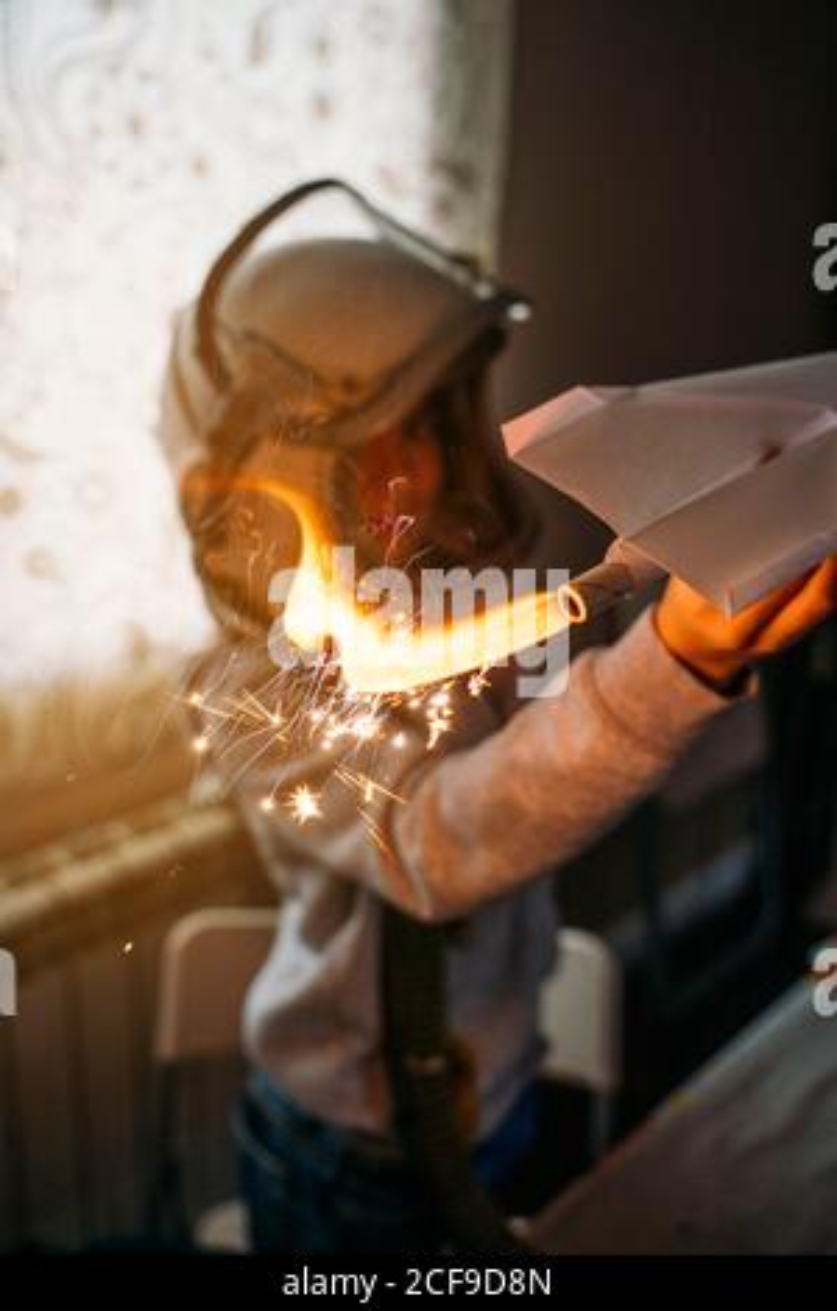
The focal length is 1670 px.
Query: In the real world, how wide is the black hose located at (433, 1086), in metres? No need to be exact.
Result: Roughly 0.05 metres.
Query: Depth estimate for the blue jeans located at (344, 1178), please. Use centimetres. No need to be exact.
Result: Roughly 154 centimetres.
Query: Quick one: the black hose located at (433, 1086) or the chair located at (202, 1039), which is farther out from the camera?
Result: The chair.
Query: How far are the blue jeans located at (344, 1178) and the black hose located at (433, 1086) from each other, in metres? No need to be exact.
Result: Roughly 0.16 metres.
